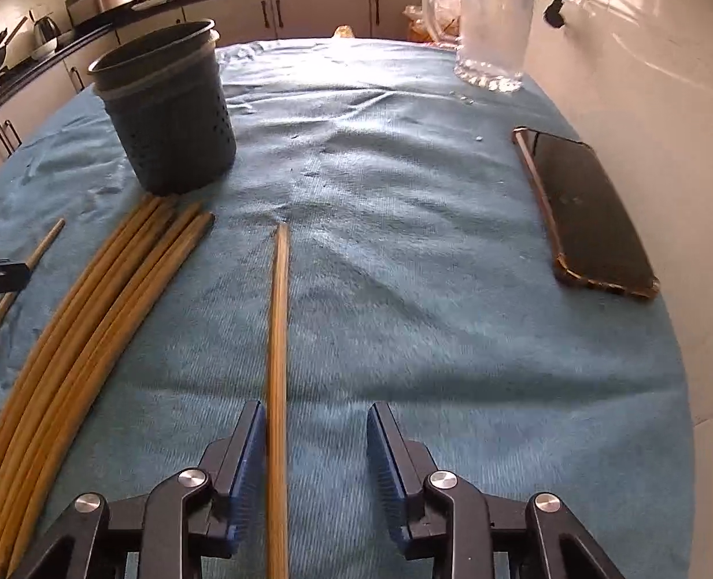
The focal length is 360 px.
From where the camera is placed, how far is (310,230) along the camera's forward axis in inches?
7.36

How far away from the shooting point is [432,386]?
0.138 m

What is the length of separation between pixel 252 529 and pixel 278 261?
0.123 m

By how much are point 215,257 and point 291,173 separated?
0.257 ft

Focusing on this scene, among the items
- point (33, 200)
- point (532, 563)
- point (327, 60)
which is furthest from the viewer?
point (327, 60)

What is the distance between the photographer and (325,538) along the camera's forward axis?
0.101m

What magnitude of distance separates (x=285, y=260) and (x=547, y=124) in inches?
11.51

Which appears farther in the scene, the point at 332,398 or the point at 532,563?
the point at 332,398

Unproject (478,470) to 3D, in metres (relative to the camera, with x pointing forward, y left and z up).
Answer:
(0.116, -0.048, -0.067)

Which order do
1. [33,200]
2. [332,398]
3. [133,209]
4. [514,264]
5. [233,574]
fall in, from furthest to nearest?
[33,200] > [133,209] > [514,264] > [332,398] > [233,574]

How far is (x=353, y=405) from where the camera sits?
133 millimetres

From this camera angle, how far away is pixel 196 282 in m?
0.166

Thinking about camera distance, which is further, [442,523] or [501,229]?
[501,229]

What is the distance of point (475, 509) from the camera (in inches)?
2.57

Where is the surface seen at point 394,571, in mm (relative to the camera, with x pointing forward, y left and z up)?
(94, -17, -96)

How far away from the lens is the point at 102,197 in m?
0.213

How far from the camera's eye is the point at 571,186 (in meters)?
0.213

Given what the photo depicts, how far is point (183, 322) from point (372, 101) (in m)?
0.245

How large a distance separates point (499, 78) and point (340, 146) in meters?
0.241

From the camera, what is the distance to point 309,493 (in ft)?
0.364

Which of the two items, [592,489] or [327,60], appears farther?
[327,60]

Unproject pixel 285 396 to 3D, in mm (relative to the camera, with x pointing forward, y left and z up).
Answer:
(132, 27, -42)

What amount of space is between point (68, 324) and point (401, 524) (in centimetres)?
18.5
